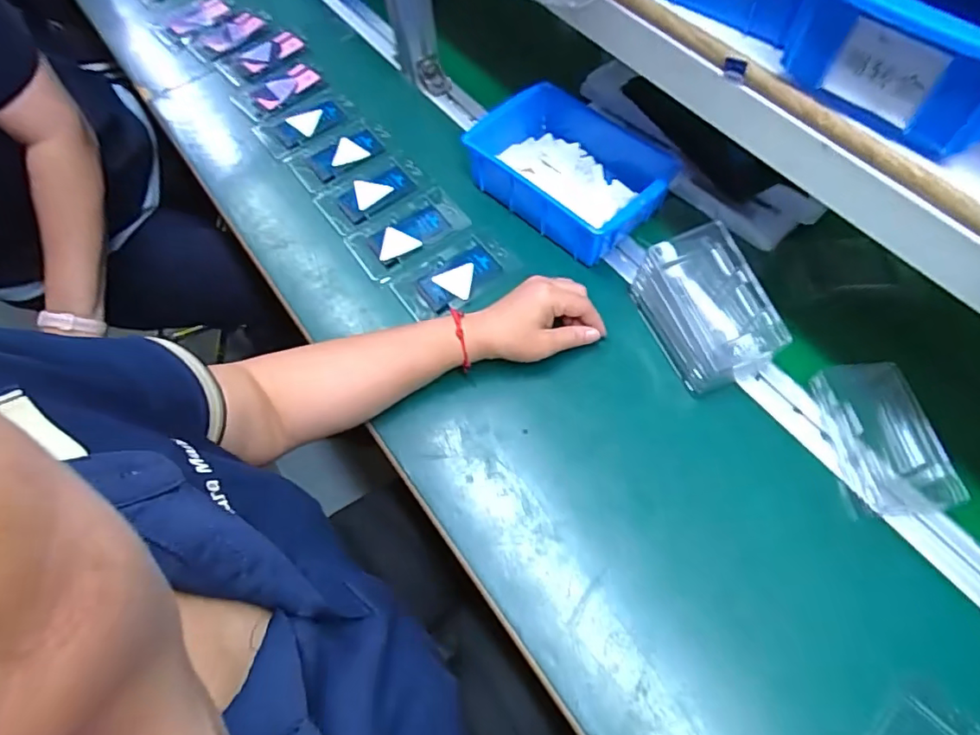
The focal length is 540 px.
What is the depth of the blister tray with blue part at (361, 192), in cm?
64.4
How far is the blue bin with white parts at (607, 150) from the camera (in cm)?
59.9
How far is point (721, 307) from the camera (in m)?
0.469
